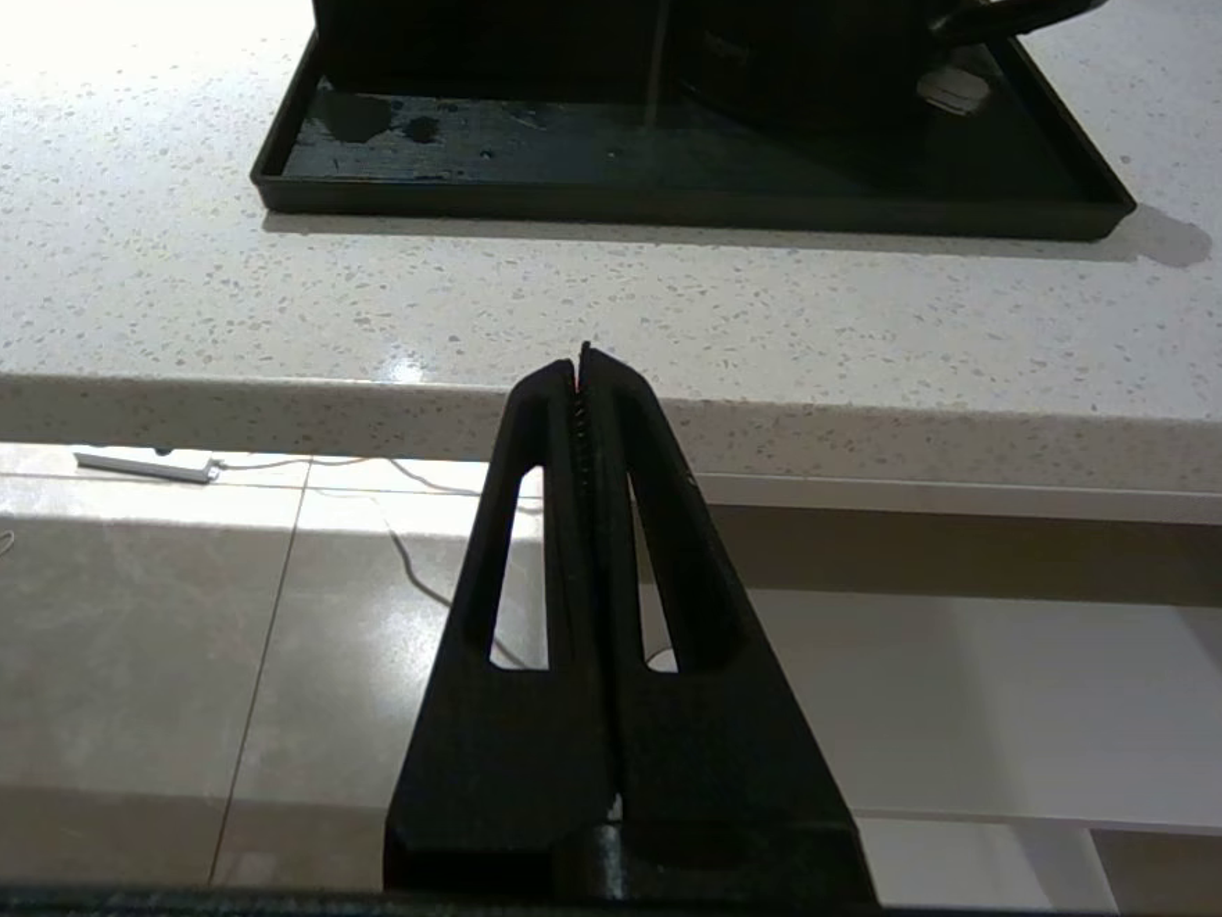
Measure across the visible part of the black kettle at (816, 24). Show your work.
True span ~ 15.3 cm
Opposite edges: (672, 24), (1049, 24)
Span in the image = 1049 - 672 = 377 px
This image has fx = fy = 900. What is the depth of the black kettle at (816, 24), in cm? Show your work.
Distance from the camera = focal length * true span / span in the image = 900 * 15.3 / 377 = 36.5 cm
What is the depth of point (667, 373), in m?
0.304
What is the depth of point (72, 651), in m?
1.222
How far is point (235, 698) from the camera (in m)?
1.181
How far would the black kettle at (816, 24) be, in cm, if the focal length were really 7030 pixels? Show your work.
Distance from the camera = focal length * true span / span in the image = 7030 * 15.3 / 377 = 285.3 cm
